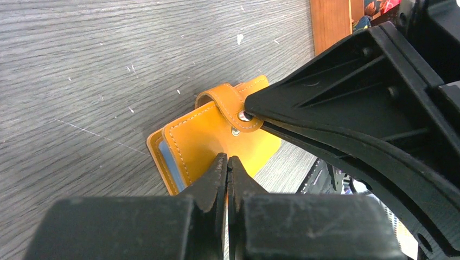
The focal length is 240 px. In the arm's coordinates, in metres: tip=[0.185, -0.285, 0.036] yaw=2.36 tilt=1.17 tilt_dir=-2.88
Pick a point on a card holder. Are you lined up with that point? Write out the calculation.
Card holder: at (211, 131)
Spot straight below the gripper: (225, 159)
Gap right in the picture ≈ -0.011 m
Gap up in the picture ≈ 0.017 m
Picture right, in the arm's axes = (cos(yaw), sin(yaw)) = (cos(2.36), sin(2.36)) = (-0.710, 0.704)
Picture up, in the arm's axes = (-sin(yaw), cos(yaw)) = (-0.704, -0.710)
Move = gap right × picture right + gap up × picture up = -0.011 × (-0.710, 0.704) + 0.017 × (-0.704, -0.710) = (-0.004, -0.020) m
Target = tip + move = (0.185, -0.285) + (-0.004, -0.020) = (0.181, -0.305) m
Distance to move = √((-0.004)² + (-0.020)²) = 0.02040 m
Lined up (within 0.02 m)? 0.02040 ≥ 0.02, so no
